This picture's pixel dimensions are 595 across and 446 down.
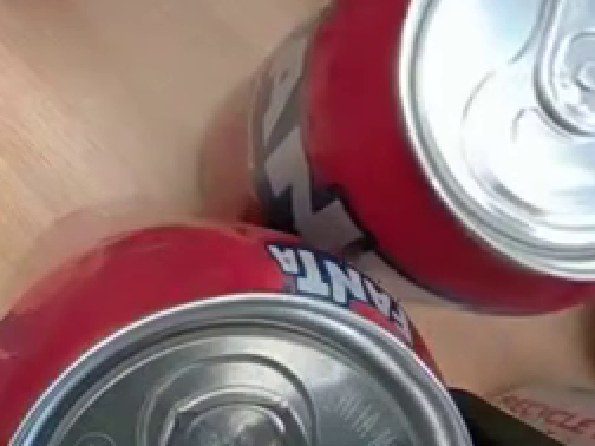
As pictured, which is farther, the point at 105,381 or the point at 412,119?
the point at 412,119

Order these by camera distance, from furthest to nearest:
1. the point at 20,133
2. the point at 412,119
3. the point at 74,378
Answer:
the point at 20,133 → the point at 412,119 → the point at 74,378

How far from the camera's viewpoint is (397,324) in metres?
0.082

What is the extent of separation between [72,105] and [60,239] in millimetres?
38

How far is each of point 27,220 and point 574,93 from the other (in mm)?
143

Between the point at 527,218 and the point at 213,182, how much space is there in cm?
12.0

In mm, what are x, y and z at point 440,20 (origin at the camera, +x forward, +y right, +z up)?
(103, 17, 25)

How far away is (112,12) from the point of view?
210 millimetres

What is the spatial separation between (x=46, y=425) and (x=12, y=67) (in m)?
0.156

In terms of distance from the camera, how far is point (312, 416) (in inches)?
3.05

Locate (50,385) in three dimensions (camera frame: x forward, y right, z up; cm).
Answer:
(7.0, -2.4, -1.6)

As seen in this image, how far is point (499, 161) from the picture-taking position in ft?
0.340

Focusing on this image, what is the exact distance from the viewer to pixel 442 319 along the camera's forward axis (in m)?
0.218

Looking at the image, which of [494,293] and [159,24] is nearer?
[494,293]

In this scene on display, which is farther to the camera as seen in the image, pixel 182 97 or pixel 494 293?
pixel 182 97

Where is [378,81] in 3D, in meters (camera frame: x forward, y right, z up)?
(0.104, 0.010, 0.018)

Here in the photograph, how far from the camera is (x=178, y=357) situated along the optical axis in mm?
73

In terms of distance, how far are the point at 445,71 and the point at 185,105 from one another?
0.393ft

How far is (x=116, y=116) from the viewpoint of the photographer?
20.7cm

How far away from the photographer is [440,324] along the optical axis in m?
0.217

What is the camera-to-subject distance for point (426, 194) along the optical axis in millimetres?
102

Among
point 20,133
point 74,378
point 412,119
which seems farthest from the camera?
point 20,133

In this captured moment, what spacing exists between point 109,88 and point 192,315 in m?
0.149
